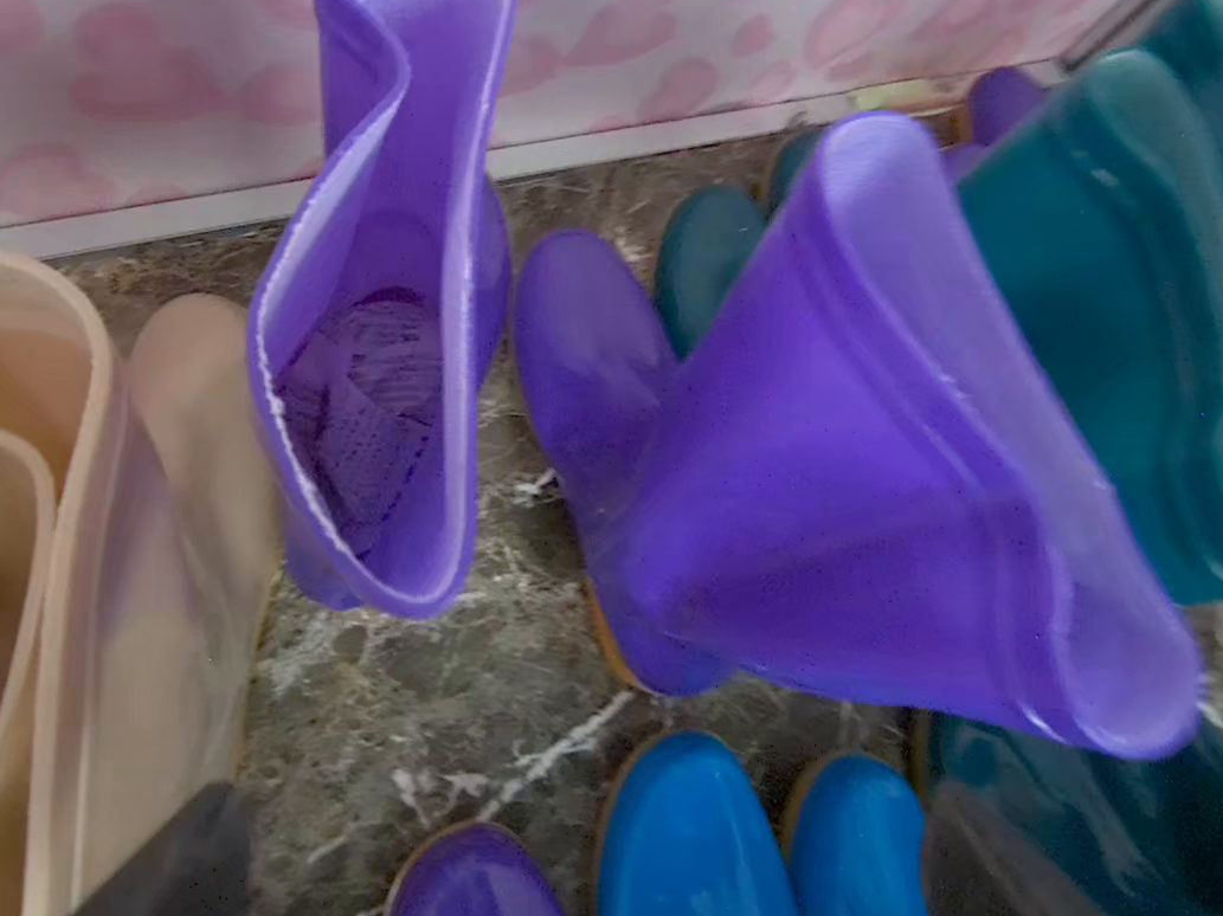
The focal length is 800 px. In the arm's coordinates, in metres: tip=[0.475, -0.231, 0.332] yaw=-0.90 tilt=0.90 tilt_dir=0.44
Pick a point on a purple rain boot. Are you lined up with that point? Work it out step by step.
Purple rain boot: pixel (838, 496)
Where the gripper would land if it went straight down: (400, 753)
Error right in the image ~ 0.107 m
Error up in the image ~ 0.068 m
Image right, in the arm's axes = (cos(yaw), sin(yaw)) = (cos(-0.90), sin(-0.90)) = (0.622, -0.783)
Image up, in the arm's axes = (-sin(yaw), cos(yaw)) = (0.783, 0.622)
Move = error right * image right + error up * image up = 0.107 * (0.622, -0.783) + 0.068 * (0.783, 0.622) = (0.120, -0.041) m
New position = tip + move = (0.475, -0.231) + (0.120, -0.041) = (0.595, -0.272) m
Distance to move = sqrt(0.120**2 + (-0.041)**2) = 0.127 m
Lined up (within 0.02 m)? 0.127 >= 0.02, so no
